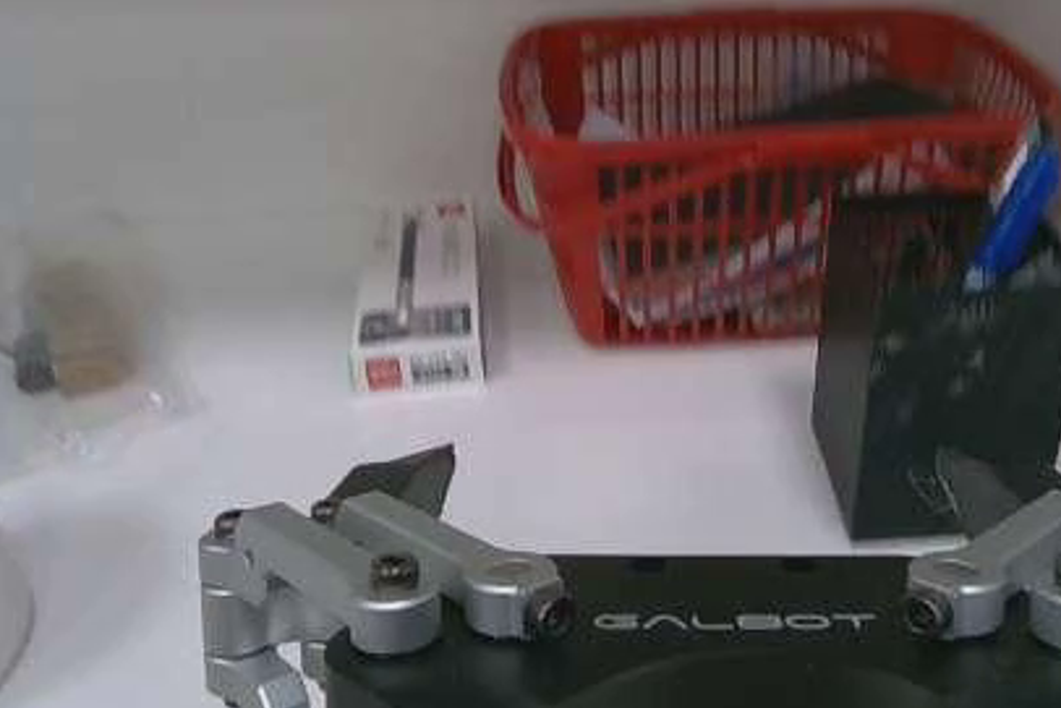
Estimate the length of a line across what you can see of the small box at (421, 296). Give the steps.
Physical size: about 5.8 cm
Edge pixels: (357, 299), (480, 295)
Size in pixels = sqrt((480 - 357)^2 + (299 - 295)^2) = 123 px
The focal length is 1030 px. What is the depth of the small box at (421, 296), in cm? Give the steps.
Depth = focal length * physical size / size in pixels = 1030 * 5.8 / 123 = 48.6 cm
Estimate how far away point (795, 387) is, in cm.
45.3
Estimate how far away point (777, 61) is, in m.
0.577
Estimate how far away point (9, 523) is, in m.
0.386
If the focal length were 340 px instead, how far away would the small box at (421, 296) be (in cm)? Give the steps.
Depth = focal length * physical size / size in pixels = 340 * 5.8 / 123 = 16.0 cm
